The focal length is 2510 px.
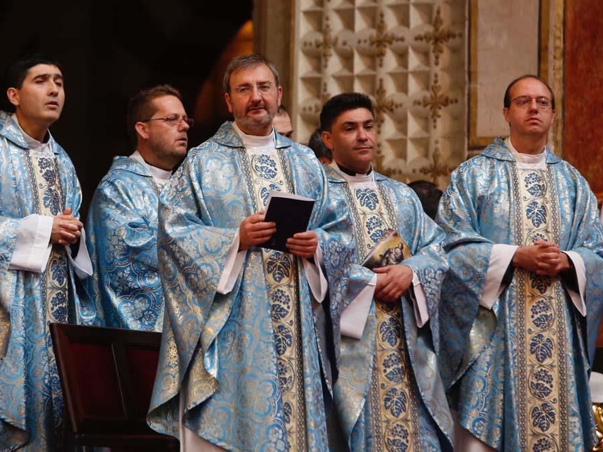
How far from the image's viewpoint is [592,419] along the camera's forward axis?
12.3m

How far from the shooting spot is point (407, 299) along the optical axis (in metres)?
11.7

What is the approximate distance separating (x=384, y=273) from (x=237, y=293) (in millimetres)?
1270

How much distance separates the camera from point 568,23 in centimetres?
1643

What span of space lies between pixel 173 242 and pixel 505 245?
2.36 meters

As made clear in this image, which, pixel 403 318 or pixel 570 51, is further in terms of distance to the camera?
pixel 570 51

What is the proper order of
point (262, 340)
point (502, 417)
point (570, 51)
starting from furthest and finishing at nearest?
point (570, 51) > point (502, 417) > point (262, 340)

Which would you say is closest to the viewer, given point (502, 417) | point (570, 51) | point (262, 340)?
point (262, 340)

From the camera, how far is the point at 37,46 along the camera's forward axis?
23.3 metres

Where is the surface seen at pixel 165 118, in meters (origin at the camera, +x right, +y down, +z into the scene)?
(-0.76, -0.60, 14.00)

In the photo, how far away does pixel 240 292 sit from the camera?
1044 cm

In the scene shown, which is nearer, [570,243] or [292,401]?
[292,401]

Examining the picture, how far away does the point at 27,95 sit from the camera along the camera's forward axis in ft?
40.7

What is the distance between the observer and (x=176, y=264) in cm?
1058

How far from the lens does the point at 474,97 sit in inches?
667

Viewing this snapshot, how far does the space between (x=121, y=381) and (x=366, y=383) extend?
120 centimetres

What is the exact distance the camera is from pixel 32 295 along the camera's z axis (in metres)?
11.7

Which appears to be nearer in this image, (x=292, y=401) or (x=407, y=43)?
(x=292, y=401)

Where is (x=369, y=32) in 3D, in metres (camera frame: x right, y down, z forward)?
(0.49, -1.40, 18.11)

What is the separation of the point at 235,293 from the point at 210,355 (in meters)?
0.31

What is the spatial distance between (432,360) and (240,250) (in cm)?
164

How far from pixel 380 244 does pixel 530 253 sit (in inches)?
33.9

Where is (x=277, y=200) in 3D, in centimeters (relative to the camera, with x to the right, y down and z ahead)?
(-10, -10, 1001)
